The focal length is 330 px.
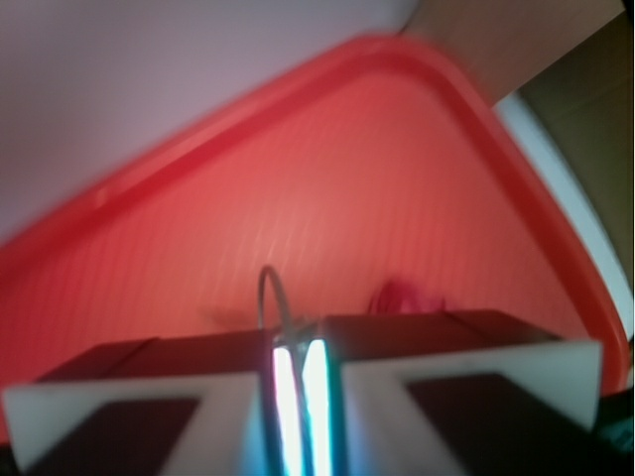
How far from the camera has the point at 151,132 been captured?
0.176 m

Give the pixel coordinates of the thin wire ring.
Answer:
(273, 298)

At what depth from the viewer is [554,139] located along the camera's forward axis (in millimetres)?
215

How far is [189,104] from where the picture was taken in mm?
179

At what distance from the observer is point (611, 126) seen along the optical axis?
17.6cm

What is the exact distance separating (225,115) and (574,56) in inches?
8.06

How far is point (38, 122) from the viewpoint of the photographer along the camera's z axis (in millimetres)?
172

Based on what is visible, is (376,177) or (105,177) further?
(376,177)

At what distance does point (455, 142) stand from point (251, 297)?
160 mm

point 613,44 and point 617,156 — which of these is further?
point 617,156

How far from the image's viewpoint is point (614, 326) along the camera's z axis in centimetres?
18.8

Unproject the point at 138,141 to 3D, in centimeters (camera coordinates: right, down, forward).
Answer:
(-8.9, -5.5, 17.5)

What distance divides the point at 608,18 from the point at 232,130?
182 mm

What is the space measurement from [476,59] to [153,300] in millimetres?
232

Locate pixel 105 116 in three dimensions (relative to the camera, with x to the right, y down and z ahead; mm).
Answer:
(-109, -70, 175)

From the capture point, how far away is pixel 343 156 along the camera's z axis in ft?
0.643

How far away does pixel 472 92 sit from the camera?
0.191m
